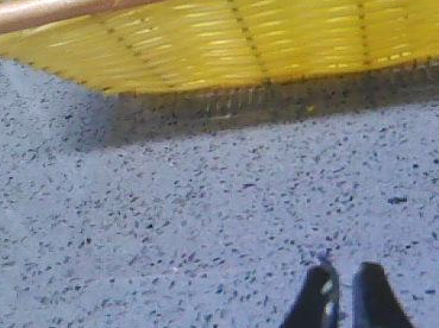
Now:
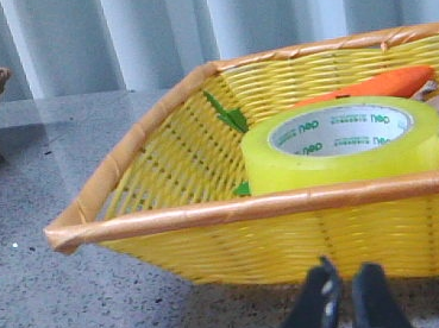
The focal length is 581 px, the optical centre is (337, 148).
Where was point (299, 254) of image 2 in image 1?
[216, 52]
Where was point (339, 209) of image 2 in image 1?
out of view
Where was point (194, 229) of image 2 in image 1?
[81, 21]
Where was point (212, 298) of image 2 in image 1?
[128, 111]
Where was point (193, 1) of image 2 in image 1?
out of view
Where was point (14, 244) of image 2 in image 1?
out of view
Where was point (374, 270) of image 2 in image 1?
on the gripper
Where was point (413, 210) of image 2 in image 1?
out of view
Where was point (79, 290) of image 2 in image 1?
out of view
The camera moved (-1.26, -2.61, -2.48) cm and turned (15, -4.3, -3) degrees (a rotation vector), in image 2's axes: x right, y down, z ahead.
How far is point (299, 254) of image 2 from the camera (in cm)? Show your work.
Same point in image 1: (216, 52)
Lens distortion: small
Without the rotation = (216, 52) rotated by (-15, 4.3, 3) degrees = (263, 200)
Disparity in y = 200 − 254 = -54 px
Pixels from centre = 200 − 148 = 52 px
Depth = (focal length × move down − pixels from centre × move ahead) / disparity = (581 × (-2.61) − 52 × (-2.48)) / (-54) = (-1516.41 − (-128.96)) / (-54) = -1387.45 / (-54) = 25.7 cm
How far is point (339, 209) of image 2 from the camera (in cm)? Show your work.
Same point in image 1: out of view, so can't triangulate
Estimated depth ≈ 22.2 cm
